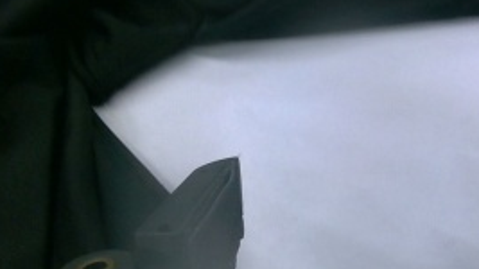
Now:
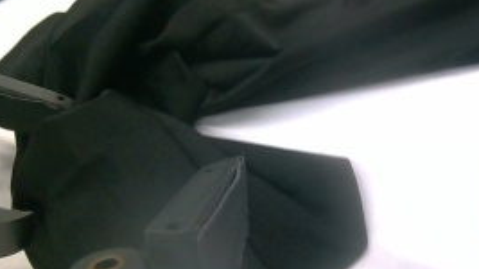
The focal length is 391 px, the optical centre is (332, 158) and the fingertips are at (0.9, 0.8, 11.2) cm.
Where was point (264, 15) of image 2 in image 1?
out of view
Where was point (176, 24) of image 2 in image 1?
out of view
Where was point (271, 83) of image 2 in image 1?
[274, 14]
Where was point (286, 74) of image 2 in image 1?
[289, 5]
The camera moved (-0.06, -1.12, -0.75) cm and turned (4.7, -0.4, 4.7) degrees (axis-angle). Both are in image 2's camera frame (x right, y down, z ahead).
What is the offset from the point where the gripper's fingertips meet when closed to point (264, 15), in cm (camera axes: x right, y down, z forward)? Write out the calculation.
Same point in image 1: out of view, so can't triangulate
Depth by eye ≈ 21.0 cm
Right of the camera = (x - centre x) · depth / focal length = (264 - 332) · 21.0 / 391 = -3.7 cm
Down from the camera = (y - centre y) · depth / focal length = (15 - 158) · 21.0 / 391 = -7.7 cm
From the fingertips = (right, down, depth) - fingertips = (-3.7, -7.7, 21.0) - (0.9, 0.8, 11.2) = (-4.6, -8.5, 9.8) cm
Is that point where the fingertips would close? no
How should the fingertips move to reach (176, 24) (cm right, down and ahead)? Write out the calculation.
Same point in image 1: out of view, so can't triangulate
Depth by eye ≈ 19.5 cm
Right of the camera = (x - centre x) · depth / focal length = (176 - 332) · 19.5 / 391 = -7.8 cm
Down from the camera = (y - centre y) · depth / focal length = (24 - 158) · 19.5 / 391 = -6.7 cm
From the fingertips = (right, down, depth) - fingertips = (-7.8, -6.7, 19.5) - (0.9, 0.8, 11.2) = (-8.7, -7.5, 8.3) cm
Is that point where the fingertips would close? no
